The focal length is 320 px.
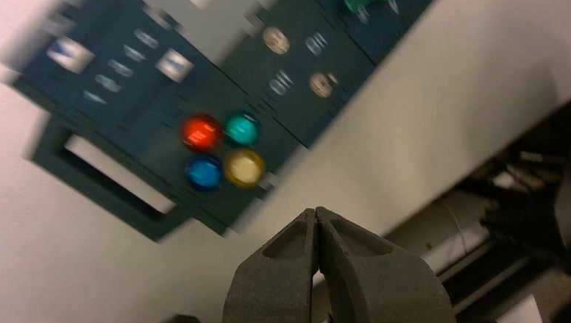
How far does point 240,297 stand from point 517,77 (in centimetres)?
51.0

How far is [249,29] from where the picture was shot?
0.263m

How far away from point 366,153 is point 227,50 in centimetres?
21.7

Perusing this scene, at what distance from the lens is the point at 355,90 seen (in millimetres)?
291

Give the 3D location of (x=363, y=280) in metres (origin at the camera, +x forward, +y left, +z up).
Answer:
(0.075, -0.019, -0.029)

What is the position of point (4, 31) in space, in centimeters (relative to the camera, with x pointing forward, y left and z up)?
(30.1, 25.8, 12.0)

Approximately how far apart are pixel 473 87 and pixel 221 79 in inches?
13.41

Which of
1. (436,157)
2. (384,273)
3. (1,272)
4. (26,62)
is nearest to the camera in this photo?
(384,273)

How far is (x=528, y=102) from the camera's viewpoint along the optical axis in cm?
44.0

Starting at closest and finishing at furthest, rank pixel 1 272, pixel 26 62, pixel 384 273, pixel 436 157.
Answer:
pixel 384 273 → pixel 26 62 → pixel 1 272 → pixel 436 157

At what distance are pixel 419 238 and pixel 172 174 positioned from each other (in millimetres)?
417

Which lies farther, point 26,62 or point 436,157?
point 436,157

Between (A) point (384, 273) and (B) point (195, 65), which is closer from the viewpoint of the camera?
(A) point (384, 273)

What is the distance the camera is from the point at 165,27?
25.0 centimetres

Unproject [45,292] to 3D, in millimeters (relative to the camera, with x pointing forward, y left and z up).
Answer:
(345, 258, -141)

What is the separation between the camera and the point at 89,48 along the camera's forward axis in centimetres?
24.1

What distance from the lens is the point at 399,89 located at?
0.394 metres

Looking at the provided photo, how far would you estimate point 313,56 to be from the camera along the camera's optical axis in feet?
0.911

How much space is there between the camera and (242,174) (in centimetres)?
27.3

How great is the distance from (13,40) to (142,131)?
17.1 centimetres

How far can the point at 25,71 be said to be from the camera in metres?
0.237

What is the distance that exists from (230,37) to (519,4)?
0.399 m
